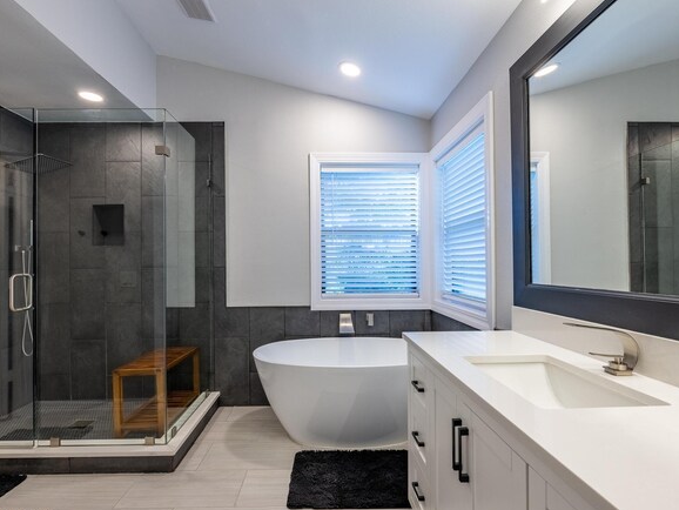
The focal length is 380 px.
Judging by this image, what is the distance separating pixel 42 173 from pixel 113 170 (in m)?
0.45

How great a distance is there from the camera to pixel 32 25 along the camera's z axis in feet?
6.22

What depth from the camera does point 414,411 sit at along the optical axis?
163 cm

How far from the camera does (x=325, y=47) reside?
2578mm

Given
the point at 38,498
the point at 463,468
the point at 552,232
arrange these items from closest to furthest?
the point at 463,468, the point at 552,232, the point at 38,498

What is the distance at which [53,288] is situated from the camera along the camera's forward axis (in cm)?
273

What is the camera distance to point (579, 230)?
1457 mm

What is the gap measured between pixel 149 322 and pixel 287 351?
104 cm

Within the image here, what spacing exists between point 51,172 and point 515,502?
10.9 ft

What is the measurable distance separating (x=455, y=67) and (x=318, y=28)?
90 centimetres

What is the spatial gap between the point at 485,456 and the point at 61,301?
9.98ft

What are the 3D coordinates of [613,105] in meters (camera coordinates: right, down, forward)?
(0.92, -0.50, 1.28)

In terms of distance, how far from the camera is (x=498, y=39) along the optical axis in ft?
6.81

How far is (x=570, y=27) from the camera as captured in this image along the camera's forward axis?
4.84ft

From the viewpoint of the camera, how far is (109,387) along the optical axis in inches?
107

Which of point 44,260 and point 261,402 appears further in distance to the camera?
point 261,402

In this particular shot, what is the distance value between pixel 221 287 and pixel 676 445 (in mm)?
2999

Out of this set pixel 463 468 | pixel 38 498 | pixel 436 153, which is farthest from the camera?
pixel 436 153

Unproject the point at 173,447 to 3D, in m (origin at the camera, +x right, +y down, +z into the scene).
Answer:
(-1.00, 1.16, 2.24)

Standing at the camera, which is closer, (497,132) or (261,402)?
(497,132)

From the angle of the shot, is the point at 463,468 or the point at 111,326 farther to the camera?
the point at 111,326

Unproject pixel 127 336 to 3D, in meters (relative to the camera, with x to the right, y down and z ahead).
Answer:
(-1.53, 0.59, 2.71)

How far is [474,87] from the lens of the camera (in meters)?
2.39
